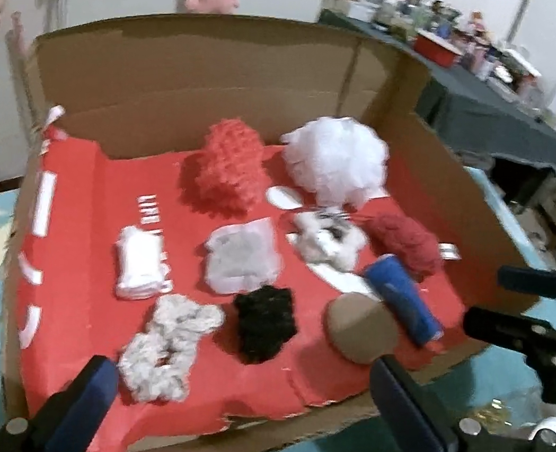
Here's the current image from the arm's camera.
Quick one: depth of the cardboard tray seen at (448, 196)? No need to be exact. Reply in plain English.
0.29 meters from the camera.
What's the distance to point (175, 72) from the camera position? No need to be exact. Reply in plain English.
Roughly 0.23 meters from the viewpoint.
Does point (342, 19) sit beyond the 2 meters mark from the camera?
Nope
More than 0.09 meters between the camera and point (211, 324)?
Yep
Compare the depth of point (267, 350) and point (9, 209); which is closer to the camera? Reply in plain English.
Point (267, 350) sits closer.
